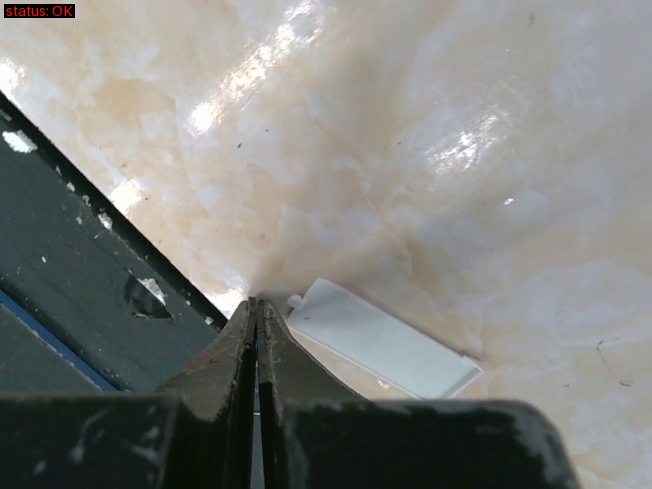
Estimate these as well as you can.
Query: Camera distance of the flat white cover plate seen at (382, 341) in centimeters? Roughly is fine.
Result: around 15 cm
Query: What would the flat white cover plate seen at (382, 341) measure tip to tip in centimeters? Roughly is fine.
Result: around 7 cm
